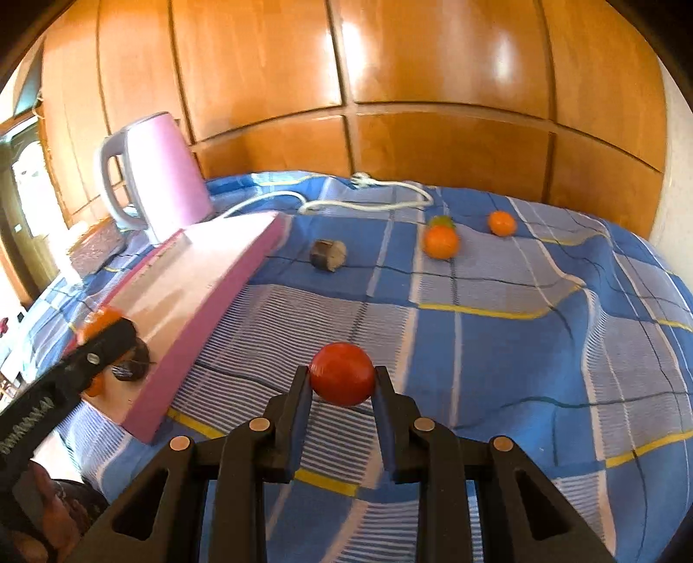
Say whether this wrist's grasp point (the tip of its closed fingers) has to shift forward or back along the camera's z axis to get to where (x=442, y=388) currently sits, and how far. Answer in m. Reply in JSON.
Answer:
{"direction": "forward", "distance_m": 0.027}

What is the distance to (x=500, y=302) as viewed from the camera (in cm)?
20.8

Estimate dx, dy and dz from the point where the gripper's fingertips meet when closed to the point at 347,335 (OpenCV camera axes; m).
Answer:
(0.003, -0.011, 0.072)

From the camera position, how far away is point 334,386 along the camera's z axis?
106mm

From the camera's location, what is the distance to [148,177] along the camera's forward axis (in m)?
0.315

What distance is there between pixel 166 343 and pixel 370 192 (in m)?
0.363

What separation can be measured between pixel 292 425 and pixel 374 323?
13.9 centimetres

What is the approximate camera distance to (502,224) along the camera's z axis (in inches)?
11.10

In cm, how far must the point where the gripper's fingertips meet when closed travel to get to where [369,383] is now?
2.3

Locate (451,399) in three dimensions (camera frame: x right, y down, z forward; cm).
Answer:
(6.9, 6.1, 14.8)

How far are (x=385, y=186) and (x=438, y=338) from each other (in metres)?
0.330

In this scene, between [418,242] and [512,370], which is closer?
[512,370]

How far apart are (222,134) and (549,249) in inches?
25.39

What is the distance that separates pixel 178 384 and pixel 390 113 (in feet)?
1.616

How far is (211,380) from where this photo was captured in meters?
0.175

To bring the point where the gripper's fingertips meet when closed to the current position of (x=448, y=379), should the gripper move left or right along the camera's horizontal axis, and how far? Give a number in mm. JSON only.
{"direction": "right", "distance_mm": 69}

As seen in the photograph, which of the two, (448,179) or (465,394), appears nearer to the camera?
(465,394)

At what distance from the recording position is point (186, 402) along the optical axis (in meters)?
0.159

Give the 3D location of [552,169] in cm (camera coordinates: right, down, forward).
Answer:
(40.1, -25.1, 33.7)

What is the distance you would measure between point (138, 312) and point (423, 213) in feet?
1.302

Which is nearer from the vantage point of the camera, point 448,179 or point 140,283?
point 140,283

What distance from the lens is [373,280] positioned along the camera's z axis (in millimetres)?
252

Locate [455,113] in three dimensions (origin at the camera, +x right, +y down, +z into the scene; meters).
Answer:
(0.197, -0.325, 0.343)

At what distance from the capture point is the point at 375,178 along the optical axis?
1.538ft

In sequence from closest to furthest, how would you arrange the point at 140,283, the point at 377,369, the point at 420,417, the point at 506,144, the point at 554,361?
the point at 420,417 < the point at 377,369 < the point at 554,361 < the point at 140,283 < the point at 506,144

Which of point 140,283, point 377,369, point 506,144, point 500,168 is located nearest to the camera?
point 377,369

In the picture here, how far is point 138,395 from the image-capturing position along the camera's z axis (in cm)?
12.6
